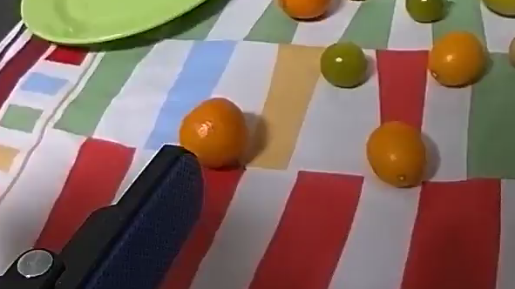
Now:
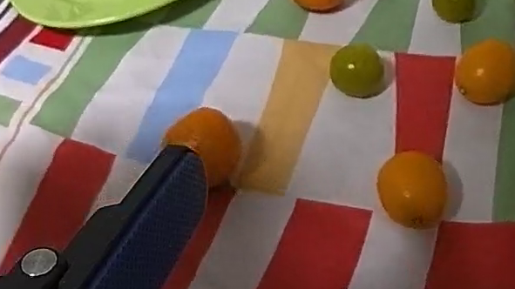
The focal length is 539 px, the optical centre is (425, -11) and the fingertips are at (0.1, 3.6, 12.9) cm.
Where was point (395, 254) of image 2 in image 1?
[385, 209]
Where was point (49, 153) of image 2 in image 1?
[73, 152]
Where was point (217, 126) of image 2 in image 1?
[229, 113]
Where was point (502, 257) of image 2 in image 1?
[477, 207]
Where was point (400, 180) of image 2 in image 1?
[385, 145]
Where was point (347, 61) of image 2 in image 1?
[335, 55]
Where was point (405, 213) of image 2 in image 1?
[391, 173]
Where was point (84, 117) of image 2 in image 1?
[104, 119]
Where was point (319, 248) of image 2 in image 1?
[320, 209]
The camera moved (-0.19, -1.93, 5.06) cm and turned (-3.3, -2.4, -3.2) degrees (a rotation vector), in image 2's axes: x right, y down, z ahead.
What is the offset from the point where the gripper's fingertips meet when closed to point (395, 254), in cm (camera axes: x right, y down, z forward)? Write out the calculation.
Match in image 1: (385, 209)
Lens distortion: too large to triangulate
Depth by eye ≈ 21.5 cm
Right of the camera ≈ -1.3 cm
Down from the camera ≈ 11.6 cm
Offset = (right, down, depth) - fingertips = (-1.3, 11.6, 21.5) - (0.1, 3.6, 12.9) = (-1.4, 8.0, 8.6) cm
If I closed now, would that point be between the fingertips? no
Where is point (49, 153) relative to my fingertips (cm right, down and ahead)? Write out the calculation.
Match in image 1: (73, 152)
Lens distortion: too large to triangulate
Depth by eye ≈ 24.2 cm
Right of the camera ≈ -21.5 cm
Down from the camera ≈ 9.4 cm
Offset = (right, down, depth) - fingertips = (-21.5, 9.4, 24.2) - (0.1, 3.6, 12.9) = (-21.6, 5.8, 11.3) cm
If I closed now, would that point be between the fingertips? no
